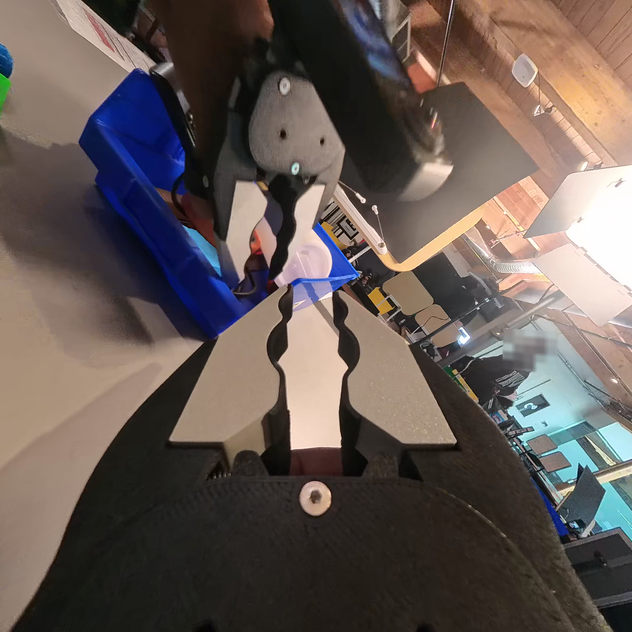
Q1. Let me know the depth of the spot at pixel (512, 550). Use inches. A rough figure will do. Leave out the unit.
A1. 2

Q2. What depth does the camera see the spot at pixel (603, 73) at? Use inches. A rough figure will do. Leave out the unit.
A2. 94

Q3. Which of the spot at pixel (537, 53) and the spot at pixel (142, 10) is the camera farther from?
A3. spot at pixel (537, 53)

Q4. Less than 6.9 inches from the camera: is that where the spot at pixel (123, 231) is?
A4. No

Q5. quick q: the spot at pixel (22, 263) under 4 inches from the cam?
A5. No

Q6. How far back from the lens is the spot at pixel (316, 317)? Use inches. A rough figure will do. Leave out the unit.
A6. 19

